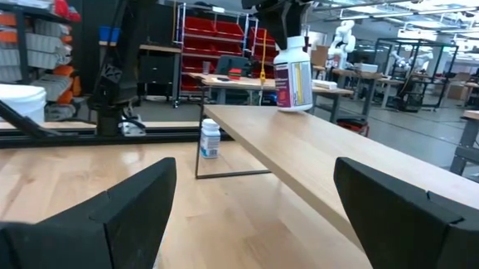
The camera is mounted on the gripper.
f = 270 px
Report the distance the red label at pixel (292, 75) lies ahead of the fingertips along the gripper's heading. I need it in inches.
About 14.8 inches, forward only.
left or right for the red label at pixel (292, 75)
right
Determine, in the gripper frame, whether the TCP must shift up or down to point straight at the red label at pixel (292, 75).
Move the gripper down.
